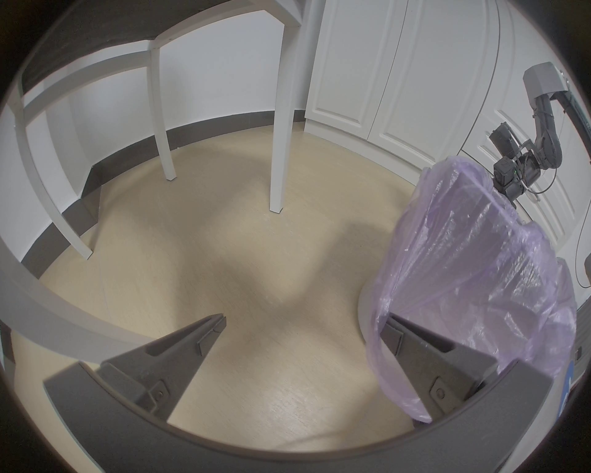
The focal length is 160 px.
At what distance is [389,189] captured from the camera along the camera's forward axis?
21.71 inches

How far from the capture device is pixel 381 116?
561 millimetres

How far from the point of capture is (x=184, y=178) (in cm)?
42.1

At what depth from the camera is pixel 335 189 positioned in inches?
18.75

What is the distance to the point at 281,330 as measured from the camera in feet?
0.709

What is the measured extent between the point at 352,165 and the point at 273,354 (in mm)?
711

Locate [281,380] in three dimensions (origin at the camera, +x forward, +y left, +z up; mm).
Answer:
(171, 19, -193)

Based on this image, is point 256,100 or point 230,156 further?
point 256,100

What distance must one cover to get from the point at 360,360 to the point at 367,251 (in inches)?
8.61

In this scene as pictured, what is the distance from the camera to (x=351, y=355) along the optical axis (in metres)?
0.201

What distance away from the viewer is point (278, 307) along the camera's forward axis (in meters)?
0.238

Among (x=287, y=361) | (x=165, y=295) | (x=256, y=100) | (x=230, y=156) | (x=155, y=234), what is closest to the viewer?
(x=287, y=361)

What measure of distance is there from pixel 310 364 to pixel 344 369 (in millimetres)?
52

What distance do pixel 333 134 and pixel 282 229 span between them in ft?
2.417

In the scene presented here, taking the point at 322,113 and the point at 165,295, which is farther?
the point at 322,113

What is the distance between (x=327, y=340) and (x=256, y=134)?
905 mm

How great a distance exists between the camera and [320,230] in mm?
356

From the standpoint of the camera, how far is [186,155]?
524 mm

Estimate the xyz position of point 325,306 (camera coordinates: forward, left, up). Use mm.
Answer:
(248, -49, -114)

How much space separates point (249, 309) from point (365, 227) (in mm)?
323

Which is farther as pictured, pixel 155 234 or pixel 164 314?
pixel 155 234

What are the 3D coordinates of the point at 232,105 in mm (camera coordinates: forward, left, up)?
(631, 315, 664)

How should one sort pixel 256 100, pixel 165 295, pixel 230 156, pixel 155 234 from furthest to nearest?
pixel 256 100
pixel 230 156
pixel 155 234
pixel 165 295
